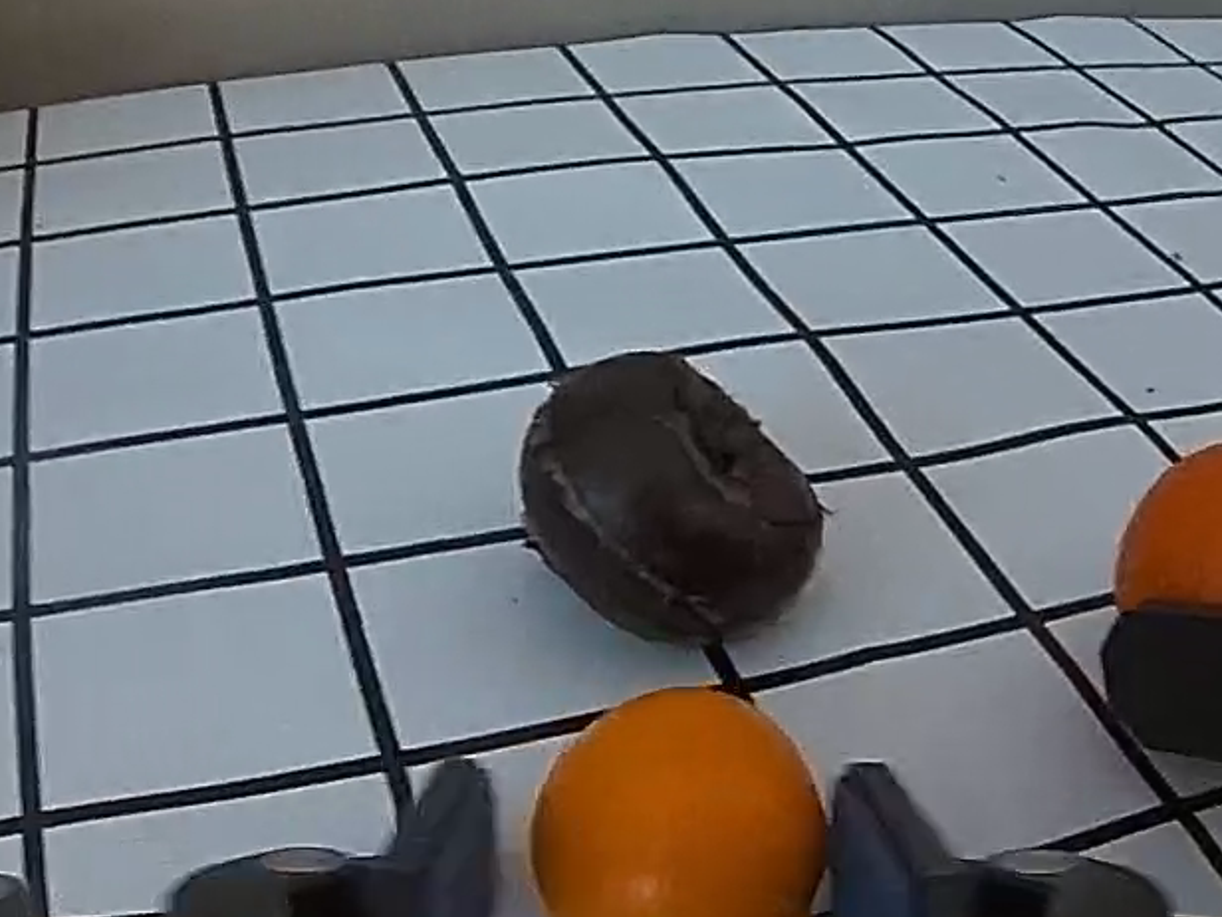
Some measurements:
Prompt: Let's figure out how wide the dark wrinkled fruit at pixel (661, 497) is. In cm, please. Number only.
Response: 4.2

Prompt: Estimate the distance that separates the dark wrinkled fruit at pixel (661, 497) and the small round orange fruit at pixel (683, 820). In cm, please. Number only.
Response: 6.2

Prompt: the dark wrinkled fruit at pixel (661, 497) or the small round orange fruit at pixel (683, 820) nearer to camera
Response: small round orange fruit

